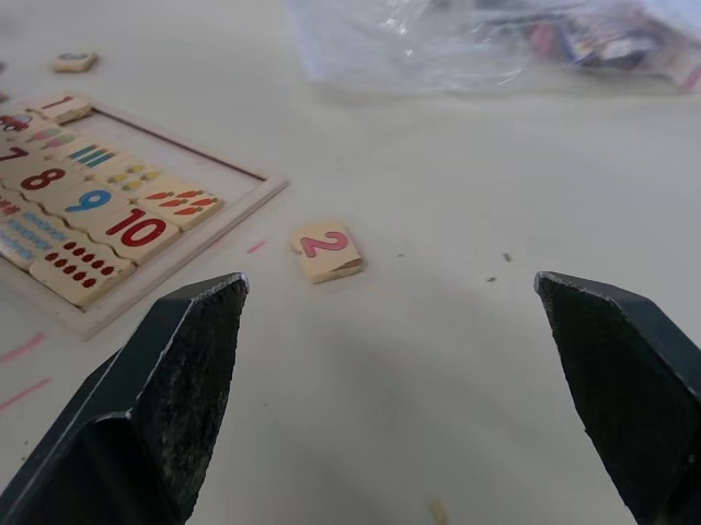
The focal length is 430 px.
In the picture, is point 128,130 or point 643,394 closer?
point 643,394

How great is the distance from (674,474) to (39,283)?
0.697 ft

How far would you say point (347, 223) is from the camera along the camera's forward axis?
21.7 cm

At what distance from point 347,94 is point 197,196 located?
0.157m

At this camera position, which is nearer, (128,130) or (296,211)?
(296,211)

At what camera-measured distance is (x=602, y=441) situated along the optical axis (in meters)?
0.076

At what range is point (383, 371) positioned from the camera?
15.6cm

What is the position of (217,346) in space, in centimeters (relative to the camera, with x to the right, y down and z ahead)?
(-2.5, 1.7, 8.3)

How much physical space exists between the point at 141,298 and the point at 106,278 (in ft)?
0.055

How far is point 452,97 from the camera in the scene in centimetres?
32.4

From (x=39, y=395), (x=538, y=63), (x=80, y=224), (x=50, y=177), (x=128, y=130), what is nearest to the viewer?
(x=39, y=395)

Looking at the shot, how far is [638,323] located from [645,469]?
0.075 ft

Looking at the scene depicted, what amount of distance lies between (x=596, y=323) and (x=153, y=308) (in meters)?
0.080

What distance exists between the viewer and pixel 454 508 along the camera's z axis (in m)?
0.123

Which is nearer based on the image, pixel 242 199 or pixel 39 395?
pixel 39 395

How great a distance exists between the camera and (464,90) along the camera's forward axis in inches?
12.96

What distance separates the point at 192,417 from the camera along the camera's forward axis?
7.0 centimetres

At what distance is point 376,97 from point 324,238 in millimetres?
163

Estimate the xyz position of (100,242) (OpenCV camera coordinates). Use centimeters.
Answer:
(-11.3, -0.8, 19.4)

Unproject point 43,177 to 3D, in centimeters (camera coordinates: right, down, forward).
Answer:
(-16.4, -4.4, 22.7)

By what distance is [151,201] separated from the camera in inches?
8.47

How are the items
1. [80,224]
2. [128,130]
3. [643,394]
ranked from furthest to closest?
[128,130] > [80,224] > [643,394]

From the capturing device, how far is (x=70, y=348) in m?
0.159
